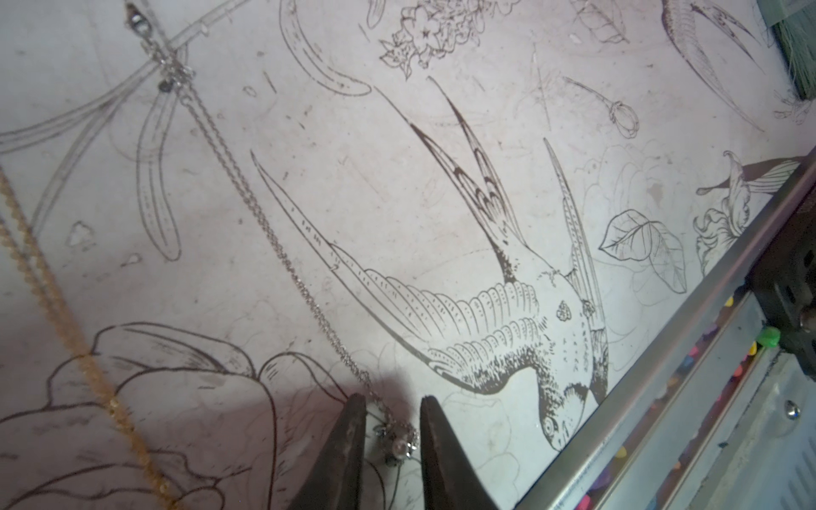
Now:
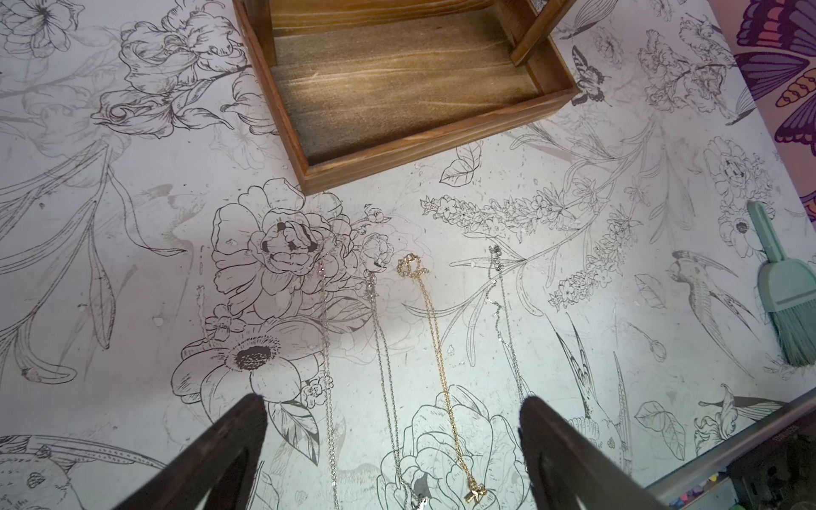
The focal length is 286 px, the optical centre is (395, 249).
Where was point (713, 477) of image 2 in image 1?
[729, 301]
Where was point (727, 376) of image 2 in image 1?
[730, 138]
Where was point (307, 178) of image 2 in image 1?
out of view
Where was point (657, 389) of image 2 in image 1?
[631, 187]
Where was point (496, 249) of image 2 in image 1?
out of view
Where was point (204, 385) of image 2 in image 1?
out of view
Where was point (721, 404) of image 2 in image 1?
[727, 184]
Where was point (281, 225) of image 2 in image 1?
out of view
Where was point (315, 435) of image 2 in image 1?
out of view
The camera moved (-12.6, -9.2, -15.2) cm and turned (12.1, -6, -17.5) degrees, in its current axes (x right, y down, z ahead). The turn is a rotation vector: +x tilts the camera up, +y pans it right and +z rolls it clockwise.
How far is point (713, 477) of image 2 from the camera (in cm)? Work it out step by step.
In image 1: (729, 301)
Lens distortion: small, but non-square pixels can throw off triangulation
Depth by eye: about 28.5 cm
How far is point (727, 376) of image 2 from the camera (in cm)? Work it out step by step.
In image 1: (730, 138)
Lens distortion: small
Without the rotation = (730, 138) rotated by (-12.1, 6, 17.5) degrees = (813, 312)
Shift in x = 813 - 727 = 86 px
Pixels from centre = 813 - 395 = 418 px
Depth = (focal length * move right - pixels from centre * move ahead) / shift = (286 * (-12.6) - 418 * (-15.2)) / 86 = (-3603.6 - (-6353.6)) / 86 = 2750 / 86 = 32.0 cm
